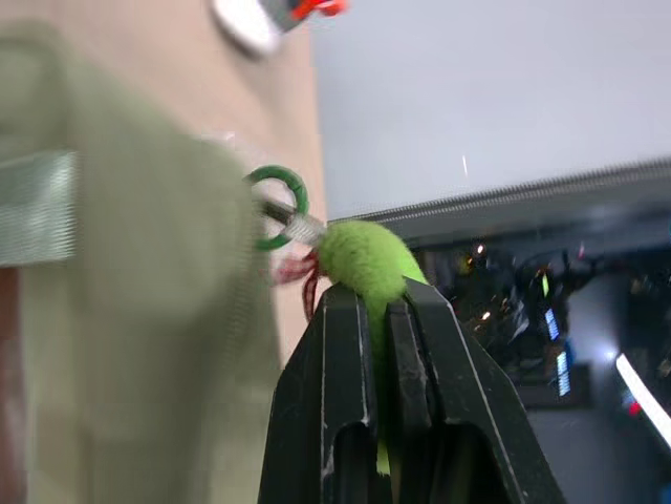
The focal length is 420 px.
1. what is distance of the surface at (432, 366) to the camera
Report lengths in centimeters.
Roughly 6 centimeters.
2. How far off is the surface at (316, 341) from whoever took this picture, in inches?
Roughly 3 inches from the viewpoint.
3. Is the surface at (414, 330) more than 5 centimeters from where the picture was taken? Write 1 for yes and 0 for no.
1
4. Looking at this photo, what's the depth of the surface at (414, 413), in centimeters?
The camera is 6 centimeters from the surface at (414, 413).
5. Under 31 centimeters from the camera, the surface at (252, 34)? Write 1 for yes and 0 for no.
0
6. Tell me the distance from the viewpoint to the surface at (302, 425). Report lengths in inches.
The camera is 2 inches from the surface at (302, 425).
